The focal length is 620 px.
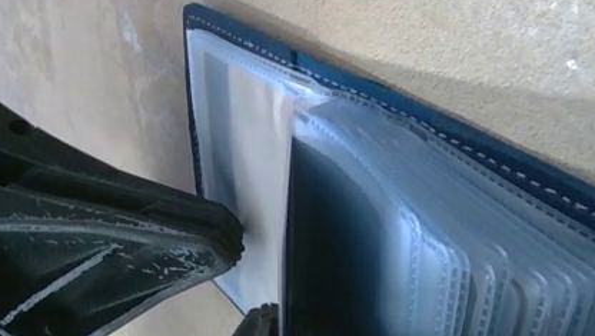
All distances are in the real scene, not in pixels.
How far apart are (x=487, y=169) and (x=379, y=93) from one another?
32 millimetres

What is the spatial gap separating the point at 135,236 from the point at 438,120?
100 mm

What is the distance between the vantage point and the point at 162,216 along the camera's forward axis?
0.186 metres

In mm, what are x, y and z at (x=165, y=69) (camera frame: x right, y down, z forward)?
(-51, -38, 239)

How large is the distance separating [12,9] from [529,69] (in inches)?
17.47

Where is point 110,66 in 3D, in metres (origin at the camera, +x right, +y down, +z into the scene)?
(-0.088, -0.048, 0.292)

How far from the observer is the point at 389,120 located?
0.129 meters

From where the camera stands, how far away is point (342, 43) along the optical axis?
0.475 ft

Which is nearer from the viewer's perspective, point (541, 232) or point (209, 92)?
point (541, 232)

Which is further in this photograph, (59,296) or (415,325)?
(59,296)

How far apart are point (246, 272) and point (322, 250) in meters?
0.082

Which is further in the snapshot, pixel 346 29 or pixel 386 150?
pixel 346 29

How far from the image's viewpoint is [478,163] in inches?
4.48

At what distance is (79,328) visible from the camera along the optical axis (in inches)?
8.15

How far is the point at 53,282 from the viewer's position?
19.5 centimetres

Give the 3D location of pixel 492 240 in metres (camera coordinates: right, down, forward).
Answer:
(0.030, 0.011, 0.094)

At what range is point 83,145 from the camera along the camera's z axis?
36.9 centimetres

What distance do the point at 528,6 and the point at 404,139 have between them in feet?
0.112

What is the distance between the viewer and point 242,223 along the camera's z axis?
0.196 metres

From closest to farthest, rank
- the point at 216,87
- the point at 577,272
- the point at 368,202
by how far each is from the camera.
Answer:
1. the point at 577,272
2. the point at 368,202
3. the point at 216,87

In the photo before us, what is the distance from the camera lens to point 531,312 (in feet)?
0.289

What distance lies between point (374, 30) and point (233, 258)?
85 mm

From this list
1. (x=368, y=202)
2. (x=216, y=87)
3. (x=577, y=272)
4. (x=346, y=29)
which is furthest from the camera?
(x=216, y=87)
